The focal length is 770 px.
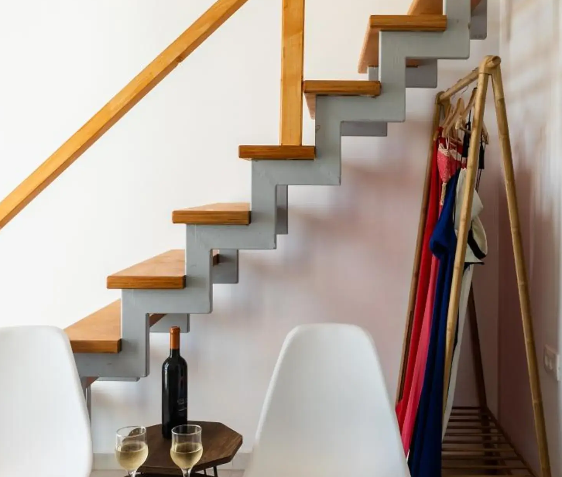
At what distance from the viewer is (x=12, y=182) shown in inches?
136

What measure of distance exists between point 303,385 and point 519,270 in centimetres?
84

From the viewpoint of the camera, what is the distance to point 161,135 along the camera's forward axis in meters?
3.51

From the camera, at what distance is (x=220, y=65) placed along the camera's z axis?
3.51m

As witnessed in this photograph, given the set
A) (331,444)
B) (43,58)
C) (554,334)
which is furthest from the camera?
(43,58)

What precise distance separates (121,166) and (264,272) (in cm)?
83

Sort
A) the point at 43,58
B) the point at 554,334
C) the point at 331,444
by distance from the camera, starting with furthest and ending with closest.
the point at 43,58, the point at 554,334, the point at 331,444

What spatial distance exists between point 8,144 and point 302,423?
1.95m

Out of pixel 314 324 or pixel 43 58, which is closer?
pixel 314 324

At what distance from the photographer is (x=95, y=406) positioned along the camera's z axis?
11.7ft

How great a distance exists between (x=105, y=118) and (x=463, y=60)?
1.77 metres

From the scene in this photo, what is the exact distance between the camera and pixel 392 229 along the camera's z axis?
3640 millimetres

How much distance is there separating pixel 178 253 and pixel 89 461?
139 centimetres

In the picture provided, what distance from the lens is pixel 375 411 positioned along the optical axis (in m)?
2.41

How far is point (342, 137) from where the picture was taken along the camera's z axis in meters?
3.61

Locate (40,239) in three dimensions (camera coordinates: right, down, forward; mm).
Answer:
(-1124, 7, 3494)

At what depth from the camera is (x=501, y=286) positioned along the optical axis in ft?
12.1

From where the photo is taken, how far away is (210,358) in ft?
11.9

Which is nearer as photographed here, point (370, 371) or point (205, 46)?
point (370, 371)

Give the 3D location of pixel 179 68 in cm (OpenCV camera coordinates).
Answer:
(-47, -79, 348)

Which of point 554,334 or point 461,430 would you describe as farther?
point 461,430

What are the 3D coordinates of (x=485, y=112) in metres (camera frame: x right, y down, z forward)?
(0.91, -0.58, 3.62)

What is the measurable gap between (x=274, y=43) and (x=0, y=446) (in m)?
2.14
